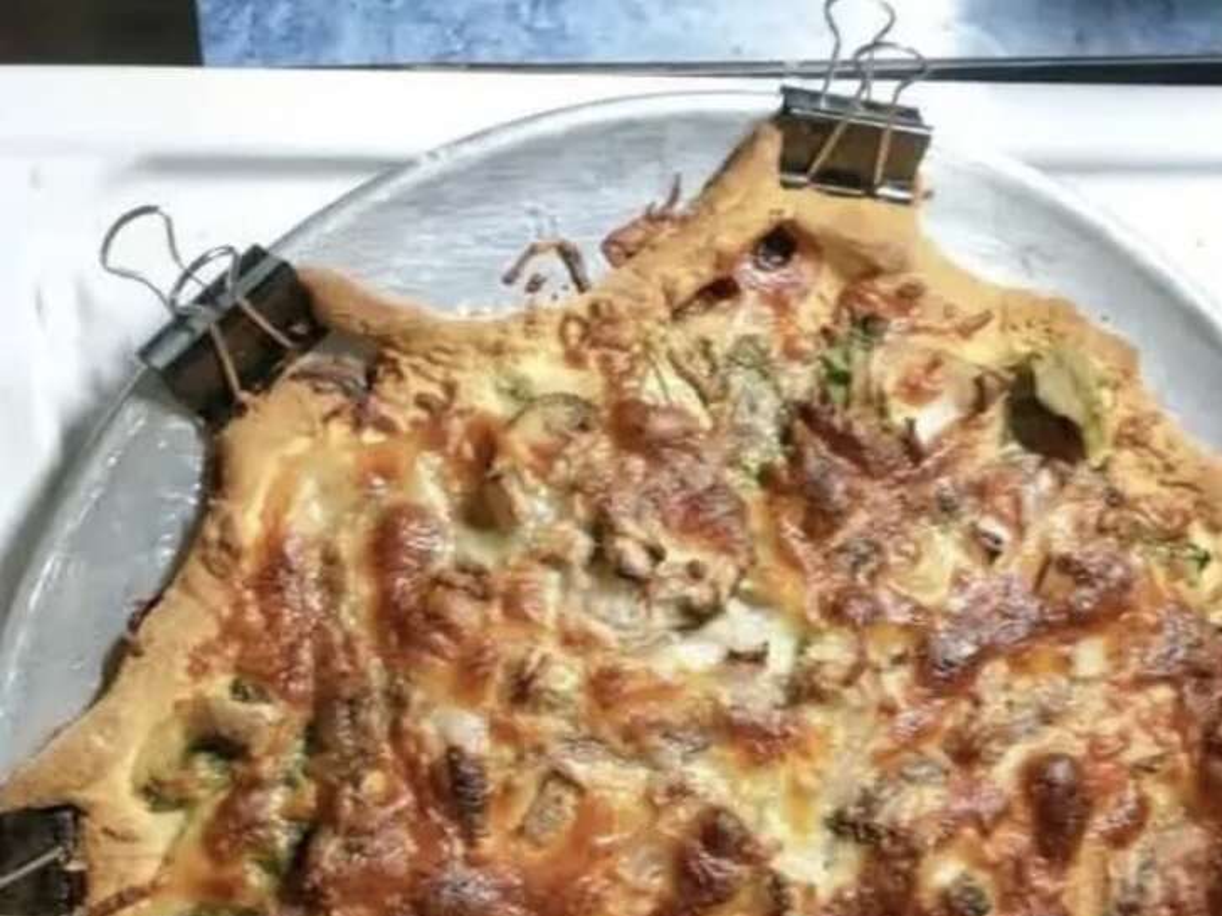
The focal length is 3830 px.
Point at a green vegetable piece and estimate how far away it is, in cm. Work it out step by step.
Location: (1073, 395)
Opposite edges: (1049, 352), (1106, 452)
Span in pixels = √((1106 - 1049)² + (452 - 352)²) = 115 px
Physical span ≈ 2.4 cm
Depth = focal length × physical span / span in pixels = 3830 × 2.4 / 115 = 79.9 cm
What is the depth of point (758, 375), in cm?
79.6
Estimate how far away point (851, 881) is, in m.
0.79
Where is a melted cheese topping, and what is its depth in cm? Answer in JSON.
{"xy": [711, 874], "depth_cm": 77.5}
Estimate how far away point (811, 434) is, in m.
0.79
